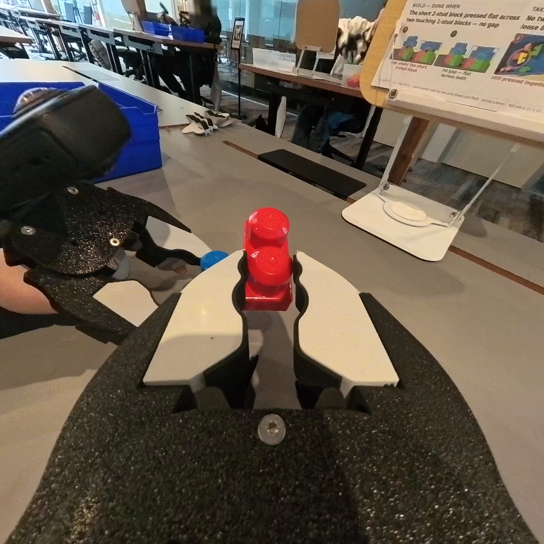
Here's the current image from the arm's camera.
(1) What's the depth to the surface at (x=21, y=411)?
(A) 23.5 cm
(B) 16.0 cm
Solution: (B) 16.0 cm
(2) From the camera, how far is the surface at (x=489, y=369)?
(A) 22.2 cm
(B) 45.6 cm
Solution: (A) 22.2 cm
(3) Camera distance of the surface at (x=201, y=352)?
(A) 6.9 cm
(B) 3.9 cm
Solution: (A) 6.9 cm
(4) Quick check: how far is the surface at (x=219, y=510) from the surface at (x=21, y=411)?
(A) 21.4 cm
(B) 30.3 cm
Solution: (A) 21.4 cm
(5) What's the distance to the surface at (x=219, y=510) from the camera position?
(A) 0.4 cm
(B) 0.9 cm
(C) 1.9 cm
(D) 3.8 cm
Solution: (D) 3.8 cm
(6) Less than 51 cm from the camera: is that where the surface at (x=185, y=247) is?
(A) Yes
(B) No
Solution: (A) Yes
